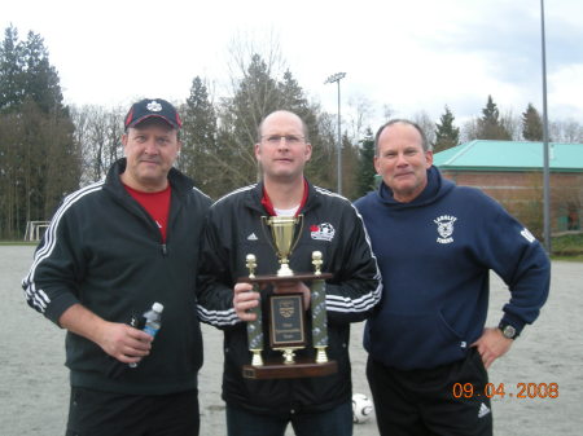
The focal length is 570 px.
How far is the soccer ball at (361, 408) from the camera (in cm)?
573.0
